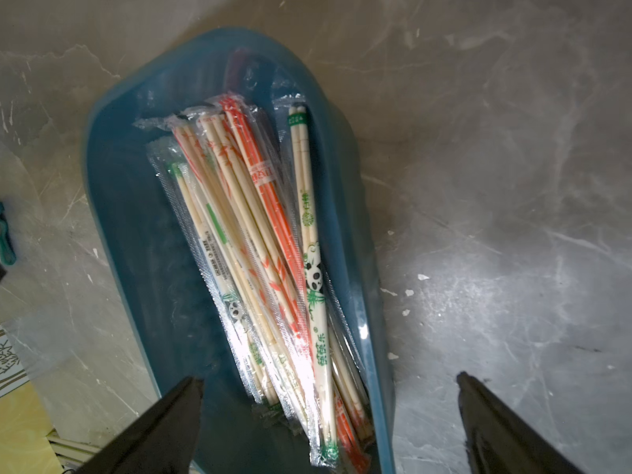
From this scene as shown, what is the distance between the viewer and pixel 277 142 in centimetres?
16.3

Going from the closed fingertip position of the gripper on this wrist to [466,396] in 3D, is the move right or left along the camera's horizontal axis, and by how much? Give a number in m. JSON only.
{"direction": "right", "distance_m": 0.045}

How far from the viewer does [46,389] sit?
492mm

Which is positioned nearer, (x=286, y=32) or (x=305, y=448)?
(x=286, y=32)

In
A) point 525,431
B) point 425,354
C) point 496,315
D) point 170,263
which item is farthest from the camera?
point 170,263

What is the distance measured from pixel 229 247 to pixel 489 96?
16.6 cm

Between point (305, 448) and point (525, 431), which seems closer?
point (525, 431)

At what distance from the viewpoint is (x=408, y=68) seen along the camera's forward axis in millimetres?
137

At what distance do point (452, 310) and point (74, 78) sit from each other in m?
0.361

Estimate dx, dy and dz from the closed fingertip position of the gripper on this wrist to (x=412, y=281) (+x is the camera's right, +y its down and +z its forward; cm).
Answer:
(5.7, -2.5, 6.8)

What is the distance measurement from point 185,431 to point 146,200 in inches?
5.58

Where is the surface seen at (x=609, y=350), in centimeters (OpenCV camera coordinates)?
(14.8, 5.3, 13.1)

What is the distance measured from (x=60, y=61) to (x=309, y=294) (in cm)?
30.9

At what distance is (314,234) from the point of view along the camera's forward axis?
5.85 inches

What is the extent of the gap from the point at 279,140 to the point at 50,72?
267 millimetres

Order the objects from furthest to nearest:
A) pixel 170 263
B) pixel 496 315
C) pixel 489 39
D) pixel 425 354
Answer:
1. pixel 170 263
2. pixel 425 354
3. pixel 496 315
4. pixel 489 39

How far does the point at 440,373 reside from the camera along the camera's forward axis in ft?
0.559

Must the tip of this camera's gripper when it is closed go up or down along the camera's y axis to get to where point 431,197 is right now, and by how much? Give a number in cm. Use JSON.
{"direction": "up", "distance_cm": 7.1}

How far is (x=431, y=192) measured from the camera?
146 millimetres

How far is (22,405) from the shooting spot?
527 mm

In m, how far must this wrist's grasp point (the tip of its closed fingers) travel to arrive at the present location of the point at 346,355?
0.087

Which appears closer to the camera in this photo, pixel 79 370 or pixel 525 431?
pixel 525 431

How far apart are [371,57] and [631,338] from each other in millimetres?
184

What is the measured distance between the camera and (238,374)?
23.4 cm

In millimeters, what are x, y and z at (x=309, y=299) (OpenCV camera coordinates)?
(-3, 33, 150)

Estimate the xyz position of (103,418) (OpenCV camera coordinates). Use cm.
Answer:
(-33.0, 26.4, 41.7)

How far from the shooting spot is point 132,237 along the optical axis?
17.6cm
